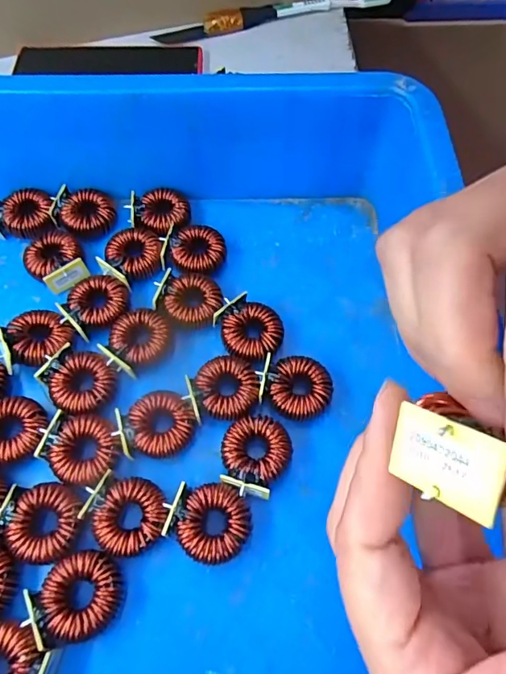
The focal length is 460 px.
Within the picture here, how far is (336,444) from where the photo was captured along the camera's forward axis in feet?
0.86

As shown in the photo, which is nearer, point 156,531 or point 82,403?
point 156,531

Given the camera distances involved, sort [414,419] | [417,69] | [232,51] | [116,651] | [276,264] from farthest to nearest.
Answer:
[417,69] → [232,51] → [276,264] → [116,651] → [414,419]

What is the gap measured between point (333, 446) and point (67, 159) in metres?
0.25

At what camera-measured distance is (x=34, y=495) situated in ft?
0.77

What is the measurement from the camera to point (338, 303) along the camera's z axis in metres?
0.30

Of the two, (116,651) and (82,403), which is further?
(82,403)

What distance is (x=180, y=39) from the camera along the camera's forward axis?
42.7cm

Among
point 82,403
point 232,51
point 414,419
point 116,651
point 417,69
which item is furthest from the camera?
point 417,69

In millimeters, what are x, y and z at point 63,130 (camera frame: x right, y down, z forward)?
(-118, -129, 285)

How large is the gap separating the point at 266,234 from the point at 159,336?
110 mm

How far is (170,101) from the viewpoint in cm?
26.6

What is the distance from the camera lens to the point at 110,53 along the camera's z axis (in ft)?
1.39

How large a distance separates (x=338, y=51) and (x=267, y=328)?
1.023ft

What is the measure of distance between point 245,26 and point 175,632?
49.2cm

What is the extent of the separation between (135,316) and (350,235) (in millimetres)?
158

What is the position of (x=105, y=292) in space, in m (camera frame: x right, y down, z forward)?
(-0.093, -0.028, 0.291)

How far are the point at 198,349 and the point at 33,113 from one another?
0.17 meters

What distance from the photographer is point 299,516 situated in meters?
0.25

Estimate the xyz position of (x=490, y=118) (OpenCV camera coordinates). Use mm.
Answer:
(372, -343, 720)

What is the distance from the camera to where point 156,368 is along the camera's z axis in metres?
0.28

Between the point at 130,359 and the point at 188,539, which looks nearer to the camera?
the point at 188,539

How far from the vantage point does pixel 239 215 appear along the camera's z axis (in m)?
0.33
